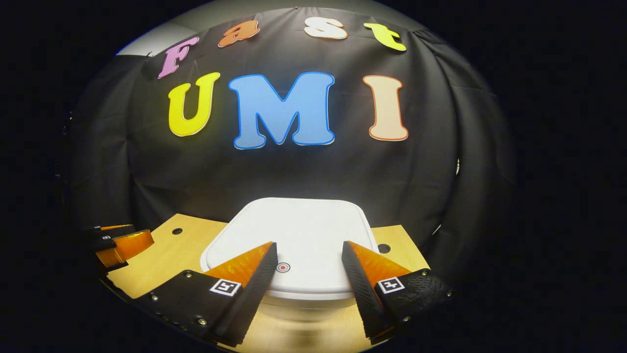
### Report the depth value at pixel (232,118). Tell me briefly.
Maybe 455 millimeters.

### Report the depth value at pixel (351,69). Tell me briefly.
Maybe 392 millimeters.

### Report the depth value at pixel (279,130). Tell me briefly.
Maybe 470 millimeters.

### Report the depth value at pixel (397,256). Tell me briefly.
Maybe 419 millimeters.

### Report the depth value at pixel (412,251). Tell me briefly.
Maybe 429 millimeters.

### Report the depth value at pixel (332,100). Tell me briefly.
Maybe 437 millimeters.

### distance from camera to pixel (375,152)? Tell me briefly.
Close to 499 millimeters.

